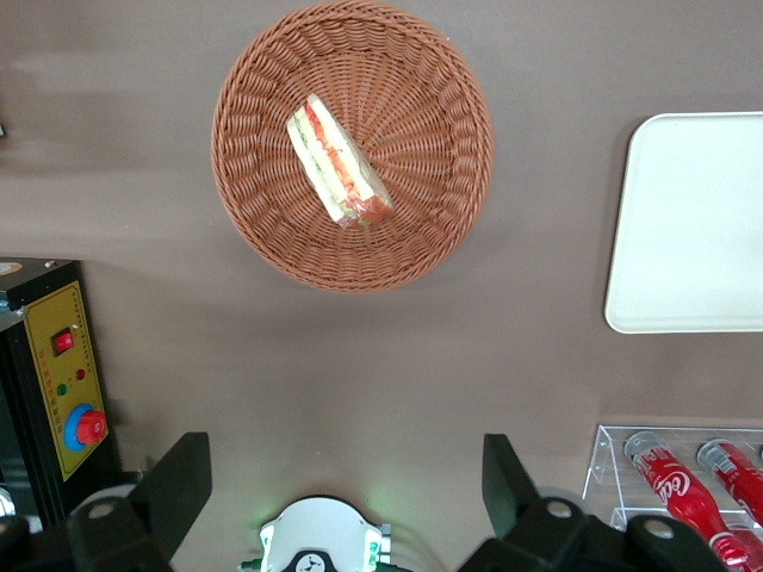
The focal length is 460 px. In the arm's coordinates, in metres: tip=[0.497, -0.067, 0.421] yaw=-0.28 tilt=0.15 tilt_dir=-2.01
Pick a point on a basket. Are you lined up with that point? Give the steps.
Basket: pixel (394, 80)
Spot straight below the gripper: (380, 230)
Gap right in the image ≈ 0.016 m
Gap up in the image ≈ 0.164 m
Image right, in the arm's axes = (cos(yaw), sin(yaw)) = (cos(-0.28), sin(-0.28)) = (0.961, -0.276)
Image up, in the arm's axes = (-sin(yaw), cos(yaw)) = (0.276, 0.961)
Move = gap right × image right + gap up × image up = 0.016 × (0.961, -0.276) + 0.164 × (0.276, 0.961) = (0.061, 0.153) m
Target = tip + move = (0.497, -0.067) + (0.061, 0.153) = (0.558, 0.086) m
Length of the move = √(0.061² + 0.153²) = 0.165 m
Lined up (within 0.02 m)? 0.165 ≥ 0.02, so no
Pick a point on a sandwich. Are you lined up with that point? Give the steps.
Sandwich: pixel (351, 190)
Spot straight below the gripper: (380, 230)
Gap right in the image ≈ -0.024 m
Gap up in the image ≈ 0.058 m
Image right, in the arm's axes = (cos(yaw), sin(yaw)) = (cos(-0.28), sin(-0.28)) = (0.961, -0.276)
Image up, in the arm's axes = (-sin(yaw), cos(yaw)) = (0.276, 0.961)
Move = gap right × image right + gap up × image up = -0.024 × (0.961, -0.276) + 0.058 × (0.276, 0.961) = (-0.007, 0.062) m
Target = tip + move = (0.497, -0.067) + (-0.007, 0.062) = (0.490, -0.005) m
Length of the move = √((-0.007)² + 0.062²) = 0.062 m
Lined up (within 0.02 m)? 0.062 ≥ 0.02, so no
